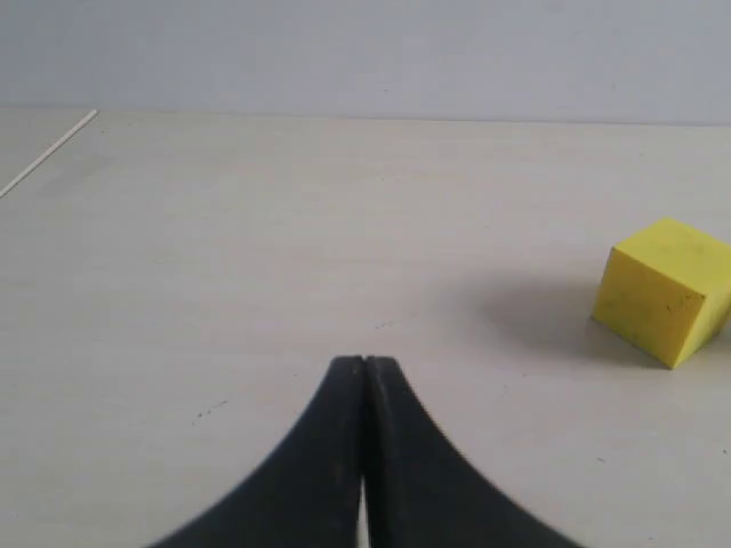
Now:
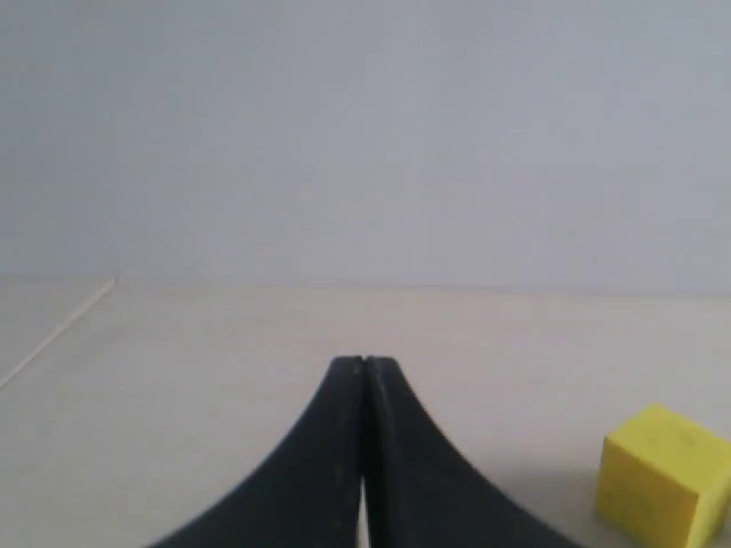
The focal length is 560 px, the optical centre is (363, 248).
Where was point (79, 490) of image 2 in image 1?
[78, 306]
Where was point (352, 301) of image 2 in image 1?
[349, 130]
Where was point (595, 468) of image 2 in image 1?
[596, 280]
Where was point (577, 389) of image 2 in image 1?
[582, 210]
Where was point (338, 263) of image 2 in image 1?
[334, 88]
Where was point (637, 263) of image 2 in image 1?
[657, 82]
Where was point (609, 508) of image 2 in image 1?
[607, 315]
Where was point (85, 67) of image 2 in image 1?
out of view
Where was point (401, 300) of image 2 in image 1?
[401, 128]
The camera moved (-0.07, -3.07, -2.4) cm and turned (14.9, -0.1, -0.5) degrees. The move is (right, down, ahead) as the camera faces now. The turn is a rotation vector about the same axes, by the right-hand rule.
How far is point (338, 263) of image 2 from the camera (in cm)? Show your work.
Same point in image 1: (334, 88)
Lens distortion: small
Corrected for the turn = (334, 88) rotated by (-14.9, 0.1, 0.5) degrees = (337, 238)
Disparity in y = 238 - 263 = -25 px
Pixels from centre = 238 - 248 = -10 px
Depth = (focal length * move down - pixels from centre * move ahead) / disparity = (560 * (-3.07) - (-10) * (-2.4)) / (-25) = (-1719.2 - 24) / (-25) = -1743.2 / (-25) = 69.7 cm
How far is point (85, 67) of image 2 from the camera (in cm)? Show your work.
Same point in image 1: out of view, so can't triangulate
Estimated depth ≈ 63.4 cm
